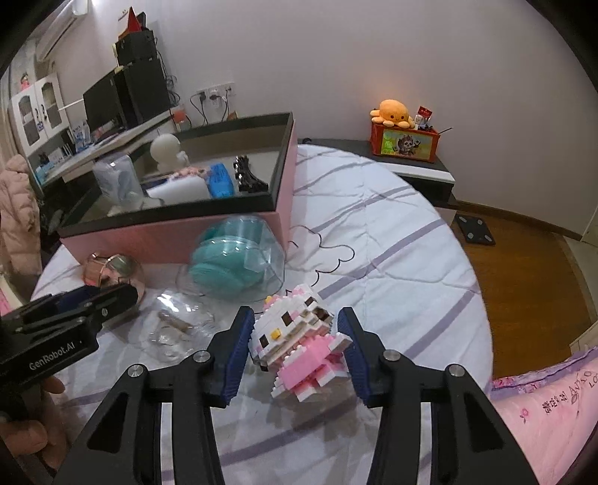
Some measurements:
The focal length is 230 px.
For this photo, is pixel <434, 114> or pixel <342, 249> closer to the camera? pixel <342, 249>
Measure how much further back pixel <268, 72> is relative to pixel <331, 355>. 821 millimeters
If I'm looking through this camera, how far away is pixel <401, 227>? 186 millimeters
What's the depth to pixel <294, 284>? 159 millimeters
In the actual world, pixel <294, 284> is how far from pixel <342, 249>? 48 millimeters
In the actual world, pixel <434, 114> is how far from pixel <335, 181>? 1192 millimeters
